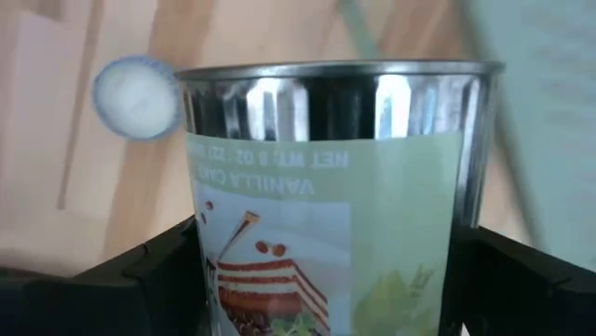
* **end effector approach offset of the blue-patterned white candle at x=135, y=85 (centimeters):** 13
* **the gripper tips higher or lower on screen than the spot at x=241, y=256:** higher
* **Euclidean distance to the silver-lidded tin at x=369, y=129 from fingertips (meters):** 0.06
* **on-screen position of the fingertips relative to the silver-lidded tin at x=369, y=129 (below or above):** below
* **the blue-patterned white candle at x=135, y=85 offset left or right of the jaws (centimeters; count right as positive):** -13
